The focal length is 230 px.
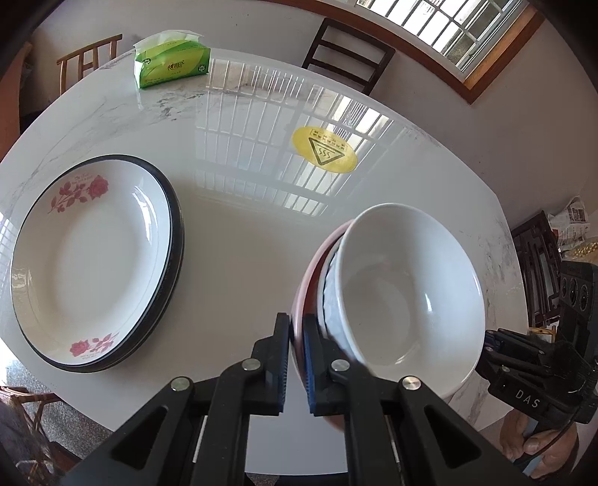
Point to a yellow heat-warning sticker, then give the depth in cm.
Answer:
(324, 150), 28.2 cm

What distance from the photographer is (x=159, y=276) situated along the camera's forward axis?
4.86 inches

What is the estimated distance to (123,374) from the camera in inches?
4.71

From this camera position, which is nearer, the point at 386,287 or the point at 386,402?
the point at 386,402

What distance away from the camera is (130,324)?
0.108 meters

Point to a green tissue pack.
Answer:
(170,62)

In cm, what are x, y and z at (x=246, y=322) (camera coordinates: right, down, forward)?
(-3.7, 4.9, 16.9)

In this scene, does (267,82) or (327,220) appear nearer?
(327,220)

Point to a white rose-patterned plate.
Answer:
(90, 258)

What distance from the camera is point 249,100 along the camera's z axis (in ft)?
0.936

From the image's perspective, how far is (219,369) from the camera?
0.147 metres

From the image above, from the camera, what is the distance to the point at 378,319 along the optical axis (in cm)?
14.1

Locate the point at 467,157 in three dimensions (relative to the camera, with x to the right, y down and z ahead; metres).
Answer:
(1.048, -0.616, 0.999)

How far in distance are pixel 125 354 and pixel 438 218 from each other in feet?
1.383

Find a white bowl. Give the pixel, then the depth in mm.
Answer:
(407, 299), 148 mm

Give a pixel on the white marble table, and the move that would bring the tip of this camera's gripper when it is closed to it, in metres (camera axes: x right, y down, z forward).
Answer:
[243, 232], offset (-0.045, -0.058, 0.067)

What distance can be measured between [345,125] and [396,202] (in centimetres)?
16.3

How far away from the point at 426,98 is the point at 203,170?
1.157 meters

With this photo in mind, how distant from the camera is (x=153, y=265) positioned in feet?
0.455

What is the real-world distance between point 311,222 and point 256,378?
17.5cm

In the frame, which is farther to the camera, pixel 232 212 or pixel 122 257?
pixel 232 212

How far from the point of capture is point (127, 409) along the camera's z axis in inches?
4.29

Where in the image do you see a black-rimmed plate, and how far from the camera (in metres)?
[176,239], 0.141 metres
